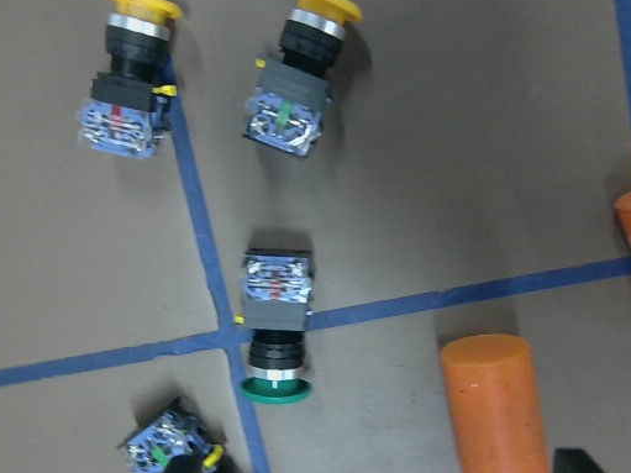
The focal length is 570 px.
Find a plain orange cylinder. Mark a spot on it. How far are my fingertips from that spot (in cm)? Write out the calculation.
Where the fingertips would meet: pixel (372, 465), depth ≈ 16.0 cm
Plain orange cylinder: pixel (488, 368), depth ≈ 27.9 cm
Ahead = object depth - fingertip depth = 27.9 - 16.0 = 11.9 cm
Right of the fingertips ≈ 6.6 cm
Down from the fingertips ≈ -0.5 cm
Distance = √(ahead² + right² + down²) = √(11.9² + 6.6² + (-0.5)²) = 13.6 cm
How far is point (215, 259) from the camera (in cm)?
31.7
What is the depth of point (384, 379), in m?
0.33
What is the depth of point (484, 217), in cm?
31.0
